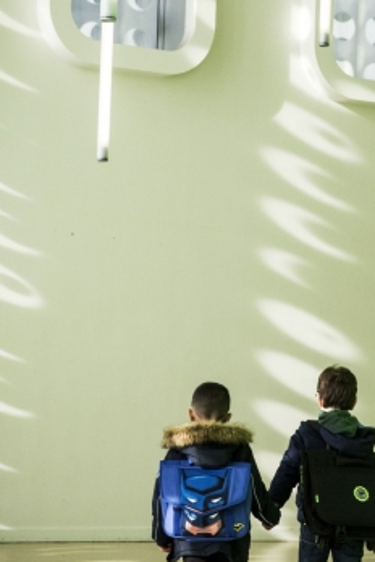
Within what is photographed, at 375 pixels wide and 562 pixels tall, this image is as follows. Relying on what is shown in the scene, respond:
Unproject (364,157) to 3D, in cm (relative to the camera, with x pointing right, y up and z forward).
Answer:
(138, 96, 911)

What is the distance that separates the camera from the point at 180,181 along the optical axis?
854cm

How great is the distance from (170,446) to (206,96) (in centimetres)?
486

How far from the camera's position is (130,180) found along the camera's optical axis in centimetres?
840

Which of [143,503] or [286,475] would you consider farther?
[143,503]

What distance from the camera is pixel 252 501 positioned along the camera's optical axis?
166 inches

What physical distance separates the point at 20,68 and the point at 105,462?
281 centimetres

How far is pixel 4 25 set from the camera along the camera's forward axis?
8.14 m

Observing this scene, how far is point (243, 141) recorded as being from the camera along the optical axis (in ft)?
28.7

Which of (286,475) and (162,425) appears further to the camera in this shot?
(162,425)

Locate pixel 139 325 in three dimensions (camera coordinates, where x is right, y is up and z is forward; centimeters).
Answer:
(-34, -32, 837)

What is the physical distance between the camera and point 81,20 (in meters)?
8.54

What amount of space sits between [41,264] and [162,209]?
3.23 ft

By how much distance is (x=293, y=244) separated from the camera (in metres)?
8.82

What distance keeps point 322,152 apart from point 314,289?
1.06 m

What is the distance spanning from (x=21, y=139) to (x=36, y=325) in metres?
1.29

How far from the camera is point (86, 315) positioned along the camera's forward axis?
8.24 meters

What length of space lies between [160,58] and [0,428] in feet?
9.35

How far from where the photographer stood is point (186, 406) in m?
8.46

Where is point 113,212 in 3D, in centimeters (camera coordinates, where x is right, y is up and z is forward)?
(-52, 49, 834)
